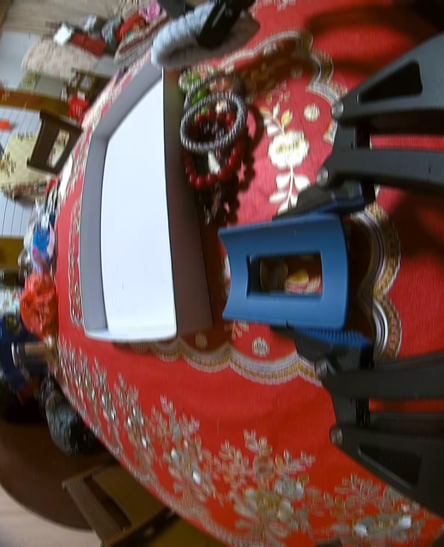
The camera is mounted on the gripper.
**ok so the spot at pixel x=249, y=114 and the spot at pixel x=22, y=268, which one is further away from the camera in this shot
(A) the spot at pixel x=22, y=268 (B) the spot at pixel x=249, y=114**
A

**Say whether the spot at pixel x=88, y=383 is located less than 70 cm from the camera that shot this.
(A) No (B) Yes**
B

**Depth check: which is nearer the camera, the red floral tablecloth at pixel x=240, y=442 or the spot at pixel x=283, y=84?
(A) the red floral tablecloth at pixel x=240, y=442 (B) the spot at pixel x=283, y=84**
B

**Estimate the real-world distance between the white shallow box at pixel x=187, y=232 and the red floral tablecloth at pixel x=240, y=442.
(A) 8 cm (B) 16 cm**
B

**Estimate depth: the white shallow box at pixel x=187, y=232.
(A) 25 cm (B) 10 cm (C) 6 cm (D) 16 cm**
D

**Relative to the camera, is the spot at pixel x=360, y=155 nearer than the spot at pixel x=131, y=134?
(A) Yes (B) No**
A

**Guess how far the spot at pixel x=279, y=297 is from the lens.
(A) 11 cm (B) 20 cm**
A

